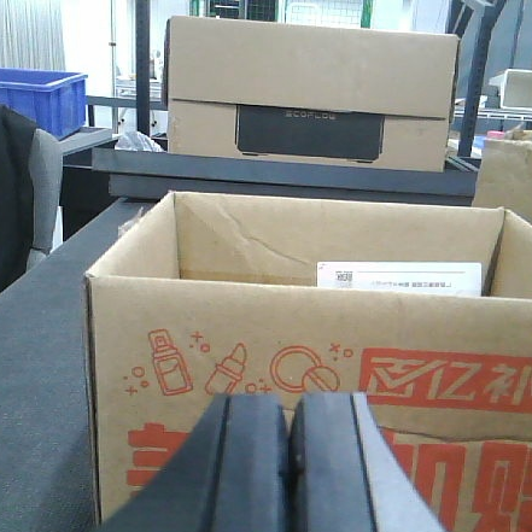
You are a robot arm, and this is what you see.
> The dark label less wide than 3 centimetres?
no
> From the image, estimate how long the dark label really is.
roughly 24.5 centimetres
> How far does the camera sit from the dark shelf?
roughly 95.5 centimetres
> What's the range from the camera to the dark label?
roughly 98.2 centimetres
